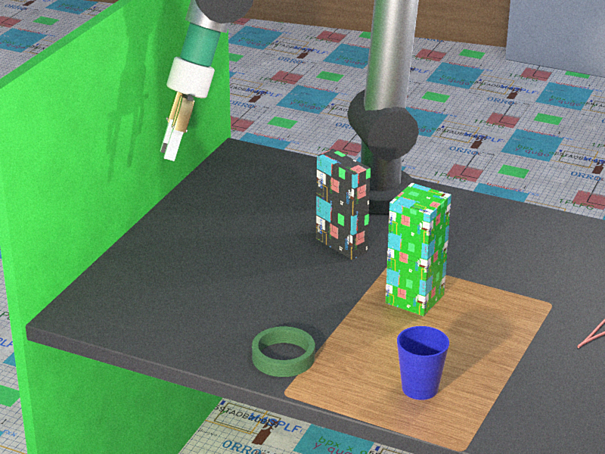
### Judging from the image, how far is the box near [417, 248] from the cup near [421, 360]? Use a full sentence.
Between the box near [417, 248] and the cup near [421, 360], the distance is 0.2 metres.

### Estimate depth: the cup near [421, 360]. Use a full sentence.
From the lens, the cup near [421, 360] is about 1.9 metres away.

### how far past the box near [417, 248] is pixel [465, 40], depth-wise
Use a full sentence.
Relative to the box near [417, 248], pixel [465, 40] is further back by 2.5 metres.

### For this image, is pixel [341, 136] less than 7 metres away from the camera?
Yep

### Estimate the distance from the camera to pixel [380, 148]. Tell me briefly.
Pixel [380, 148] appears at a camera distance of 2.3 metres.

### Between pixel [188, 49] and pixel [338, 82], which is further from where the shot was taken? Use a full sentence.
In terms of distance to the camera, between pixel [338, 82] and pixel [188, 49] the larger belongs to pixel [338, 82].

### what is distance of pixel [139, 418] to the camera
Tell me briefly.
The z-distance from the camera to pixel [139, 418] is 2.6 metres.

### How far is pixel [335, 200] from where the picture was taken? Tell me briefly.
The z-distance from the camera to pixel [335, 200] is 2.3 metres.

